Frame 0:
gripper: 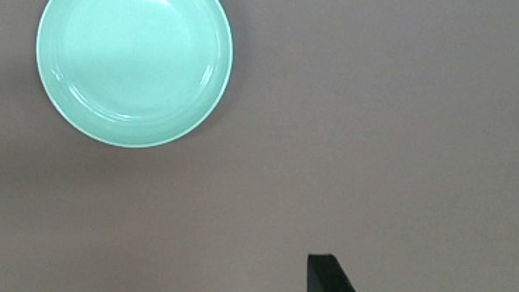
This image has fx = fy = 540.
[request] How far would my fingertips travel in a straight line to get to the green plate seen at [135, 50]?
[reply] 417 mm
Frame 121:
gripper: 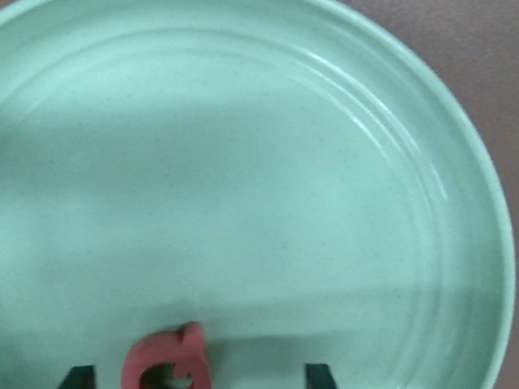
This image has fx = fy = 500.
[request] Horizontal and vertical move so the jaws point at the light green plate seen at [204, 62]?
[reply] right 2 mm, up 103 mm
